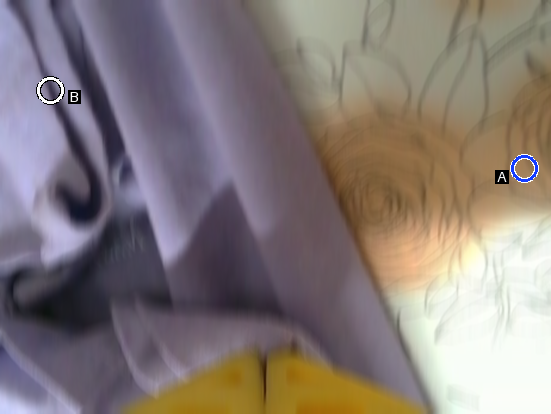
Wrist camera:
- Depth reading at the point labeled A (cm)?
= 9.1
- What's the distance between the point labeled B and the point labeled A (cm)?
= 11.3
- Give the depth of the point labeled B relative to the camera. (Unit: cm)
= 11.9
